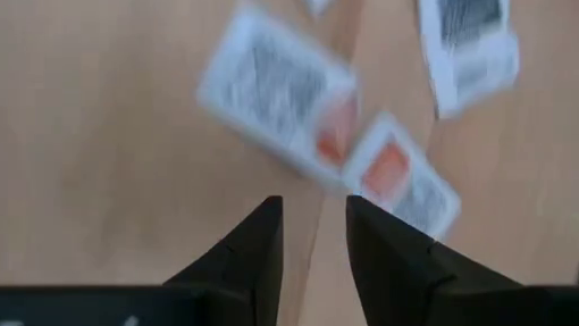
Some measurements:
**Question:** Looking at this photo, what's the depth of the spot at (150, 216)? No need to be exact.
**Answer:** 0.11m

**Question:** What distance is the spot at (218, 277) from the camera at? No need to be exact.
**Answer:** 0.06m

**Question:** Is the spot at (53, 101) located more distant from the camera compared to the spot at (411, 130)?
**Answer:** Nope

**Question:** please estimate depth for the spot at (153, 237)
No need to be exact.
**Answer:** 0.11m

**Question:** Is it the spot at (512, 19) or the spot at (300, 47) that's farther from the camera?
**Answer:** The spot at (512, 19)

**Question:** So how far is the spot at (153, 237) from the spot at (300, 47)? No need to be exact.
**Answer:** 0.07m

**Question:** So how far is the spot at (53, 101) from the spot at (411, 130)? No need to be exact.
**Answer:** 0.12m

